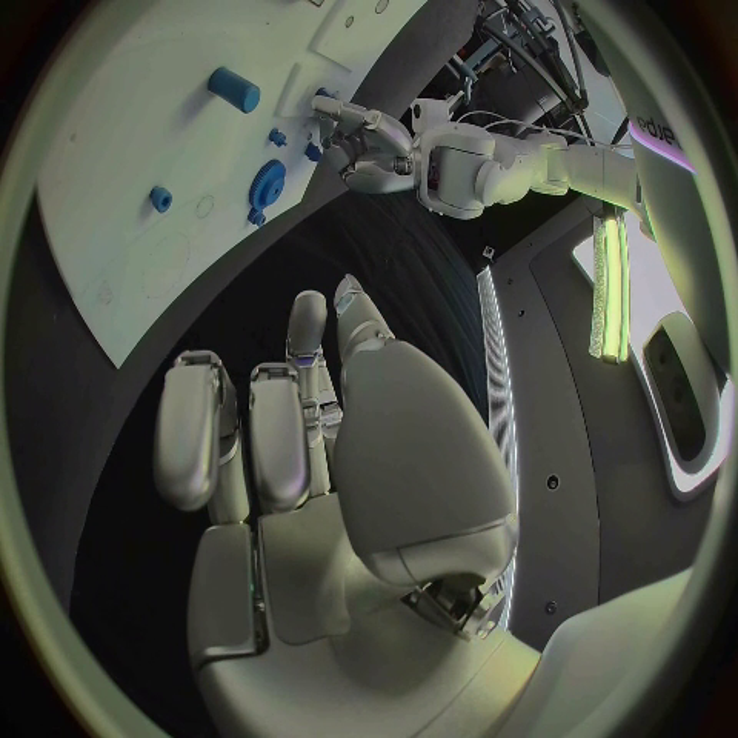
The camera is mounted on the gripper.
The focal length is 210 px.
range to point (x=475, y=255)	2.81m
deeper of point (x=312, y=176) and point (x=548, y=357)	point (x=548, y=357)
point (x=498, y=277) depth	2.44m
measured distance point (x=498, y=277) to point (x=312, y=176)	2.99m
point (x=528, y=286) distance from viewpoint	1.88m
